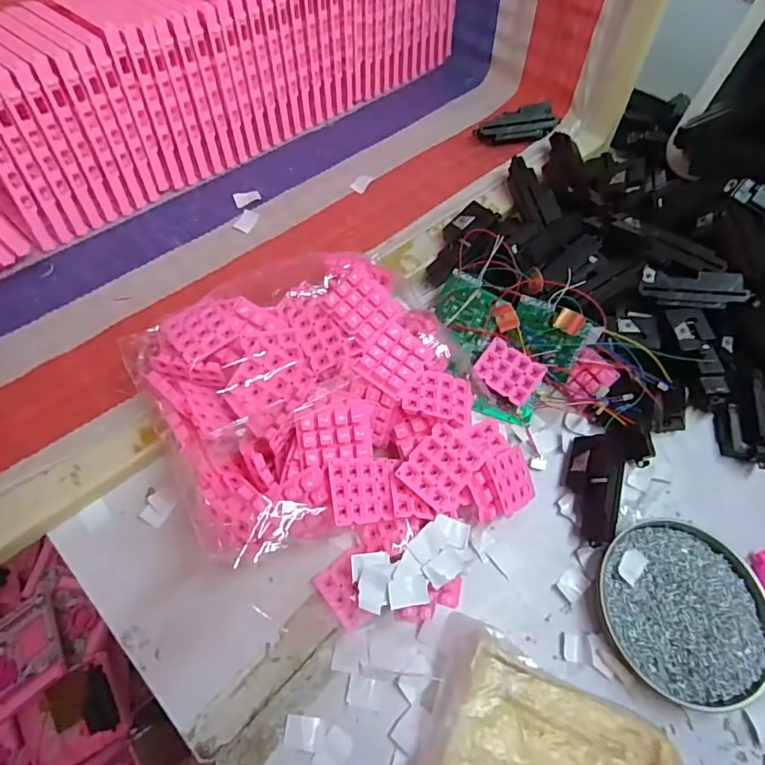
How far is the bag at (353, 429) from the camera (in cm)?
40.9
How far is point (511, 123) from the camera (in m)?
0.587
